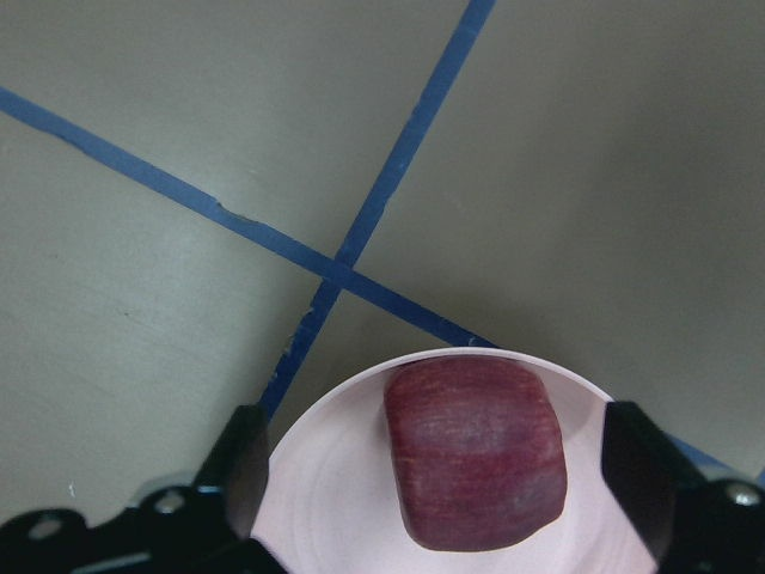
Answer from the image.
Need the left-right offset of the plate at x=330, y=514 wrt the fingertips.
From here, 1.7 inches left.
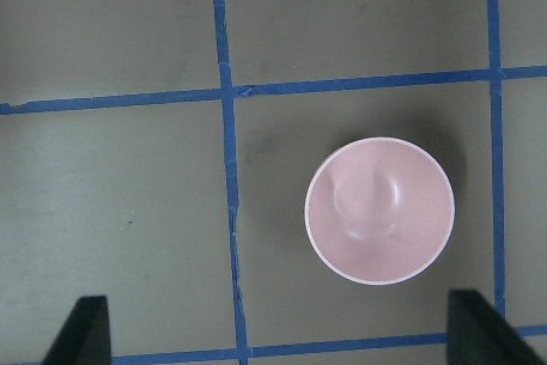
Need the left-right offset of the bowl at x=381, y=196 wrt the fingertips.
From here, 4.5 inches right.
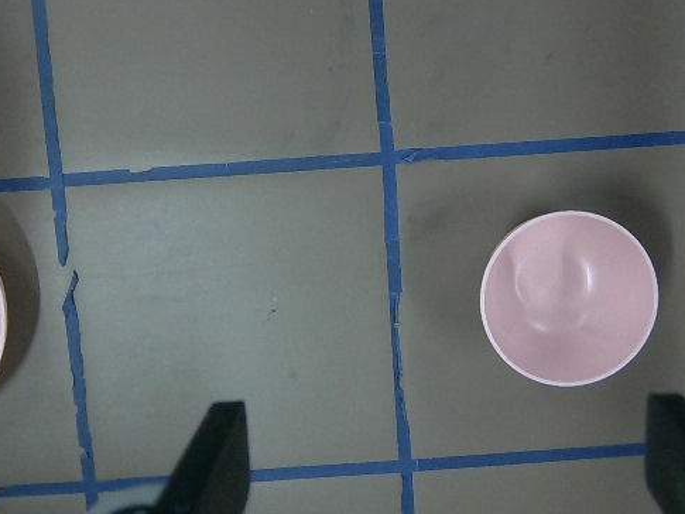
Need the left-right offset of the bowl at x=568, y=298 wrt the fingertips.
From here, 4.4 inches right.
